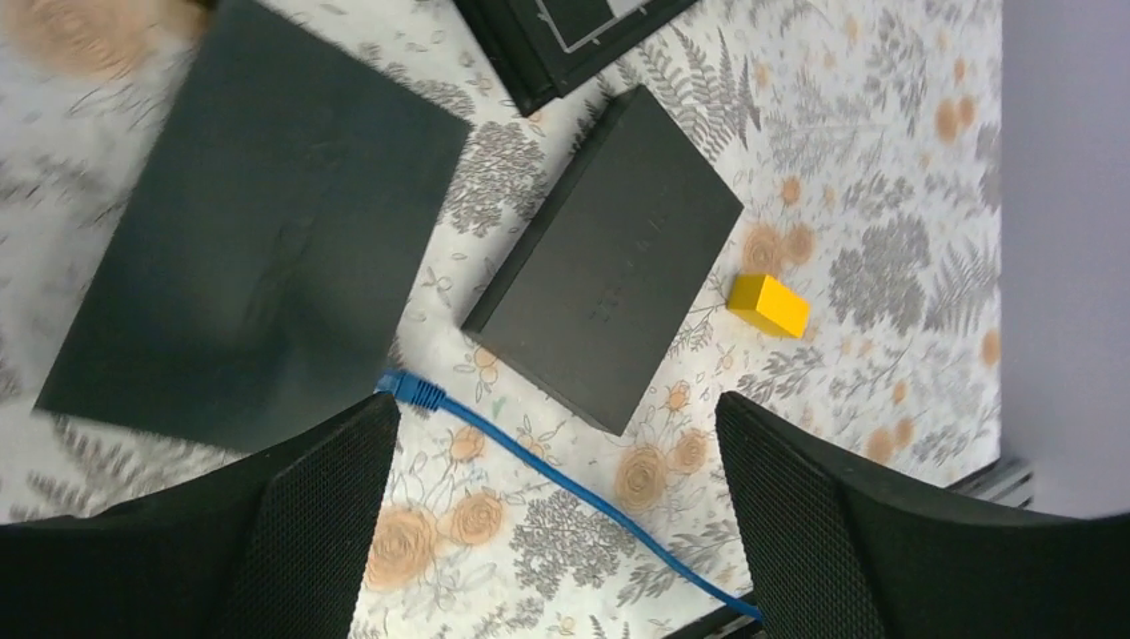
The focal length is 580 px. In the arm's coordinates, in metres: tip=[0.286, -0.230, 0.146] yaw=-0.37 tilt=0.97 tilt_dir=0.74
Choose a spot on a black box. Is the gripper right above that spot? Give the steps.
Black box: at (578, 313)
Going straight down, the gripper lands at: (401, 356)
Offset right in the image ≈ 0.081 m
Offset up in the image ≈ 0.020 m
Image right, in the arm's axes = (cos(yaw), sin(yaw)) = (cos(-0.37), sin(-0.37)) = (0.932, -0.362)
Image up, in the arm's axes = (-sin(yaw), cos(yaw)) = (0.362, 0.932)
Move = offset right · image right + offset up · image up = 0.081 · (0.932, -0.362) + 0.020 · (0.362, 0.932) = (0.083, -0.011) m
New position = tip + move = (0.286, -0.230) + (0.083, -0.011) = (0.369, -0.241) m
Length of the move = √(0.083² + (-0.011)²) = 0.084 m
Lined up (within 0.02 m)? 0.084 ≥ 0.02, so no
